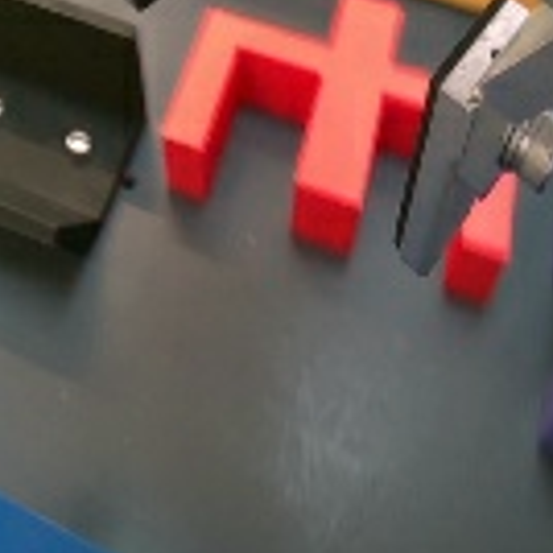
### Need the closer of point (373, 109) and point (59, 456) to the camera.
The closer one is point (59, 456).

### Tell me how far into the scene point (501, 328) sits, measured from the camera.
It's 295 mm away.

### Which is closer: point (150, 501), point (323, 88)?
The nearer one is point (150, 501).

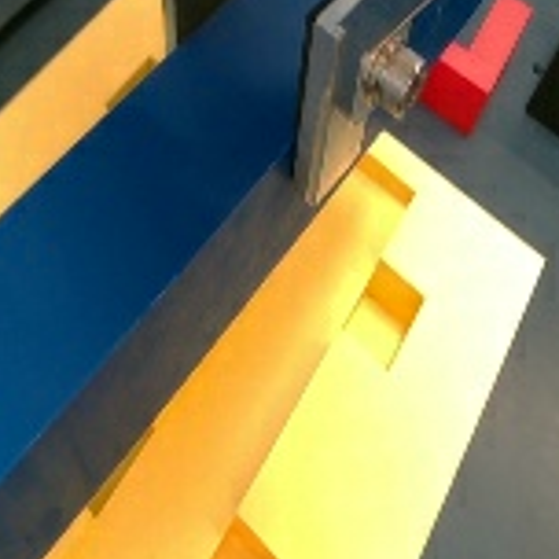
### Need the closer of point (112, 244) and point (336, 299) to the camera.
The closer one is point (112, 244).

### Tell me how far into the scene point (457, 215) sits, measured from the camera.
It's 269 mm away.

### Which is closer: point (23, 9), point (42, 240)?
The nearer one is point (42, 240).

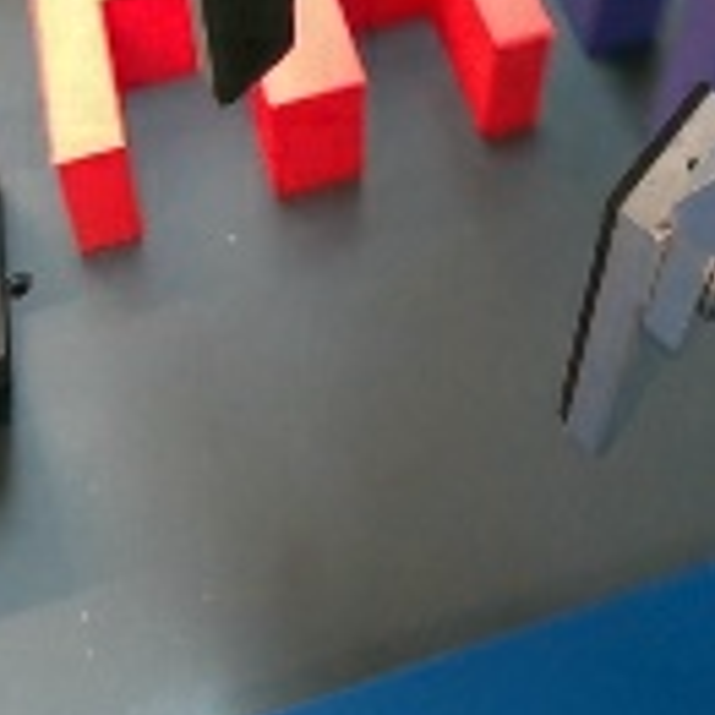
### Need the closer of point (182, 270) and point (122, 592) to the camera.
The closer one is point (122, 592).

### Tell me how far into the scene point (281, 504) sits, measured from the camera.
It's 230 mm away.

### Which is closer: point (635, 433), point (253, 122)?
The nearer one is point (635, 433).

